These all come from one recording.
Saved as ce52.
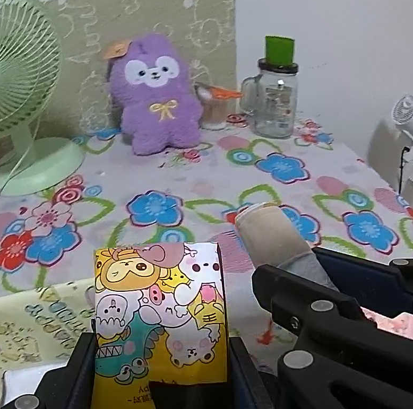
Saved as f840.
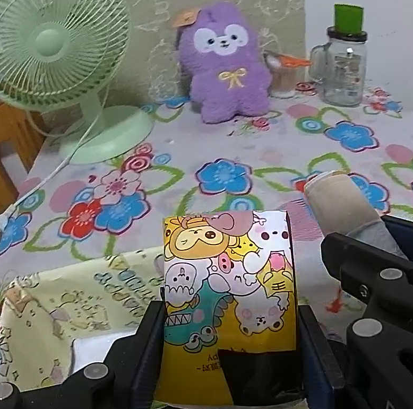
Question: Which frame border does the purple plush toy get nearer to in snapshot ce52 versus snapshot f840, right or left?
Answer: left

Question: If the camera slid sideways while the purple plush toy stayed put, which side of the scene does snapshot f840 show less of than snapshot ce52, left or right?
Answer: right

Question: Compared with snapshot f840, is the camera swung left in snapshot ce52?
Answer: no

